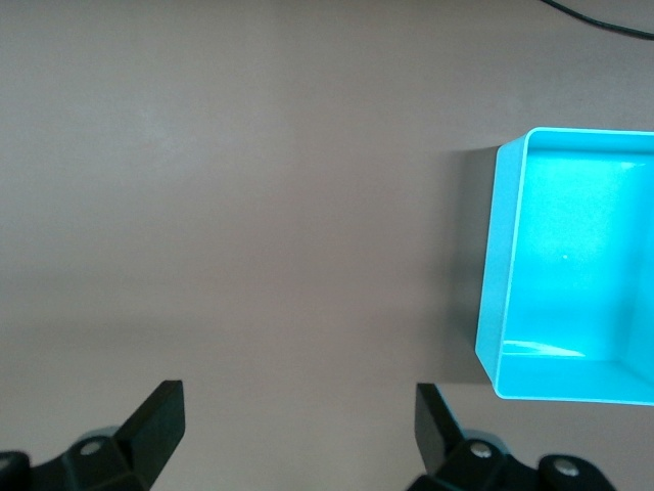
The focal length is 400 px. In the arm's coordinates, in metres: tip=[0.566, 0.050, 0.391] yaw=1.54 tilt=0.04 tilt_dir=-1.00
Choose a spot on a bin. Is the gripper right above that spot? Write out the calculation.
Bin: pixel (491, 297)
Where the gripper would land: (327, 251)
Error right in the picture ~ 0.210 m
Error up in the picture ~ -0.054 m
Picture right, in the arm's axes = (cos(yaw), sin(yaw)) = (cos(1.54), sin(1.54)) = (0.031, 1.000)
Picture up, in the arm's axes = (-sin(yaw), cos(yaw)) = (-1.000, 0.031)
Move = error right * picture right + error up * picture up = 0.210 * (0.031, 1.000) + (-0.054) * (-1.000, 0.031) = (0.061, 0.208) m
New position = tip + move = (0.566, 0.050) + (0.061, 0.208) = (0.627, 0.258) m
Distance to move = sqrt(0.061**2 + 0.208**2) = 0.217 m
Lined up (within 0.02 m)? 0.217 >= 0.02, so no
